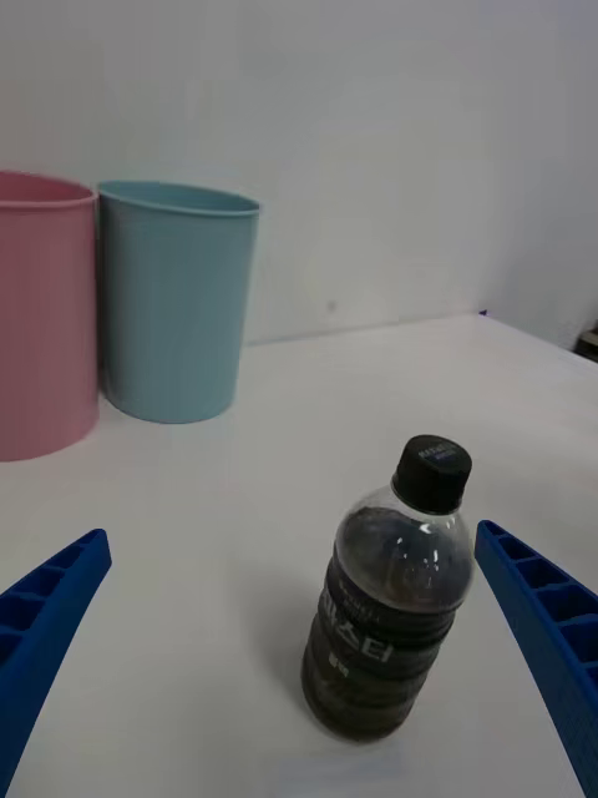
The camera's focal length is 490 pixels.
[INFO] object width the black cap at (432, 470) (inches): 1
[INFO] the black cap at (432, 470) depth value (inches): 8
